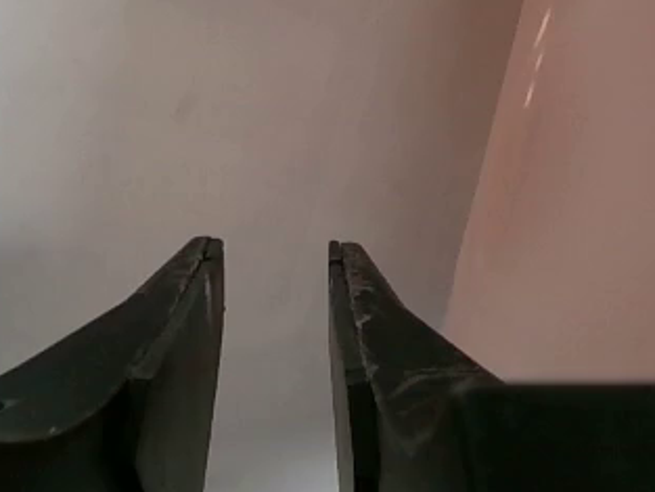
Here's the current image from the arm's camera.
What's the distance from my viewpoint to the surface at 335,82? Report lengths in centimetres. 27.1 centimetres
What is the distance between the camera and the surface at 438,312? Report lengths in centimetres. 35.0 centimetres
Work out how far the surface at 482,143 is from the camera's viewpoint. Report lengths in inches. 13.3 inches
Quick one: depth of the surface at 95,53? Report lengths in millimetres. 207 millimetres
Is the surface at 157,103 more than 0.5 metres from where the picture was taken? no
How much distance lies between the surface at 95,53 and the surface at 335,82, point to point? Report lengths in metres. 0.089 metres
